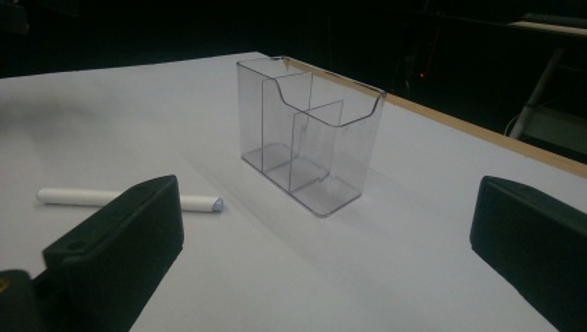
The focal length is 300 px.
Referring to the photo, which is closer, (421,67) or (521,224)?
(521,224)

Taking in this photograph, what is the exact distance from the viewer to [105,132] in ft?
1.16

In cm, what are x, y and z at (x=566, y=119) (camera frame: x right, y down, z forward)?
(124.1, -20.9, 135.4)

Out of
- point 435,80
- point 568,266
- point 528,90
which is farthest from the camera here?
point 435,80

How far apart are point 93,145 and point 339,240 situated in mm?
279

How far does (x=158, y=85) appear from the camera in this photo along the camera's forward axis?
1.653ft

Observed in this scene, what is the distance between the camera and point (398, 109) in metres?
0.49

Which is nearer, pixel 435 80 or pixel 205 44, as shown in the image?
pixel 205 44

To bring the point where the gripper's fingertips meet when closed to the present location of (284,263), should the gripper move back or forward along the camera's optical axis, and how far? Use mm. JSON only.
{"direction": "forward", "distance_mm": 101}

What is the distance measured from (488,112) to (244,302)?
191.4cm

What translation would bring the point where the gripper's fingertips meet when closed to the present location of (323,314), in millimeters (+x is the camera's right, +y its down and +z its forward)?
(10, 85, 71)

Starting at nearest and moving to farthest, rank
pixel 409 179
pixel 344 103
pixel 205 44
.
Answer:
pixel 344 103 < pixel 409 179 < pixel 205 44

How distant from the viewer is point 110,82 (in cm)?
49.4

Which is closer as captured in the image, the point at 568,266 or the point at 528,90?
the point at 568,266

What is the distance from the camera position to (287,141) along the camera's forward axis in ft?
0.85

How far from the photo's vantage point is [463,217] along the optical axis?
0.28m

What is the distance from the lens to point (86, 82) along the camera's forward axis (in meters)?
0.48

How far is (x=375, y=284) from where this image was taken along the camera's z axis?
205 mm

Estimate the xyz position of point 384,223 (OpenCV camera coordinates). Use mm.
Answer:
(79, 50, 260)

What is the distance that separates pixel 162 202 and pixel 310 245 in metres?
0.17

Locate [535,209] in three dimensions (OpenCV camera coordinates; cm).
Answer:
(5.6, 1.0, 6.9)

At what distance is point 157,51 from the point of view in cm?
73.9

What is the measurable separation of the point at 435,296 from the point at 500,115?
1787mm

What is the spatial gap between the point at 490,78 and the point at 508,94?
0.476 ft

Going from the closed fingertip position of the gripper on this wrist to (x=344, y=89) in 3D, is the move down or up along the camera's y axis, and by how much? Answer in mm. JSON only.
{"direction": "up", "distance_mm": 76}

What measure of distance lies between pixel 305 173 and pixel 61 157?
25.0cm

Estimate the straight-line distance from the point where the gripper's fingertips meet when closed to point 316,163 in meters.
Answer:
0.13
